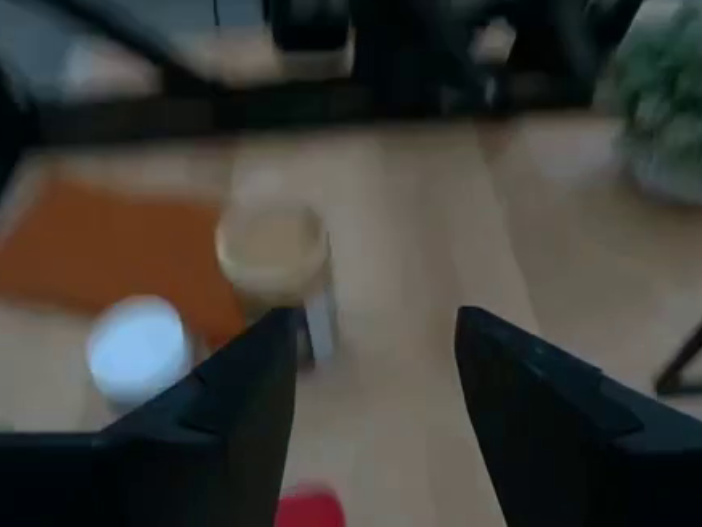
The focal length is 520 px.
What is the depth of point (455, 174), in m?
0.451
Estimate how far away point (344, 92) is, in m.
0.489
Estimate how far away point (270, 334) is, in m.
0.089
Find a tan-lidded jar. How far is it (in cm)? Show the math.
Location: (270, 232)
Edge pixels: (233, 286), (329, 278)
Size in pixels = sqrt((329 - 233)^2 + (286 - 278)^2) = 96 px
Real size: about 5.0 cm
Depth = focal length * real size / size in pixels = 520 * 5.0 / 96 = 27.1 cm
